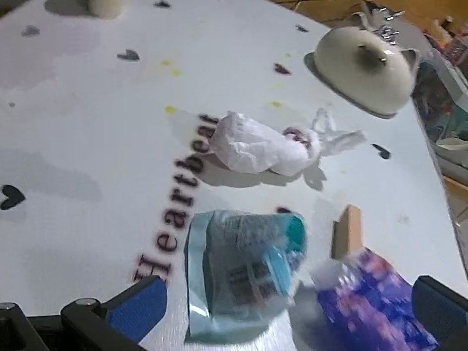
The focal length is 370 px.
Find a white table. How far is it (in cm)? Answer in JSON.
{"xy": [42, 138], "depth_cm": 28.3}
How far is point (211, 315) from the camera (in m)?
0.254
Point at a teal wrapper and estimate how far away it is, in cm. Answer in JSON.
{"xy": [240, 273], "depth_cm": 25.0}
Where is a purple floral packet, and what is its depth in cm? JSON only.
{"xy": [372, 315], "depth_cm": 25.6}
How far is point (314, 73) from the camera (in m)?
0.590
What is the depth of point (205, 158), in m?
0.358
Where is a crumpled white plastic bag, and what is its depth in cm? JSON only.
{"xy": [265, 143], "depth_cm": 33.8}
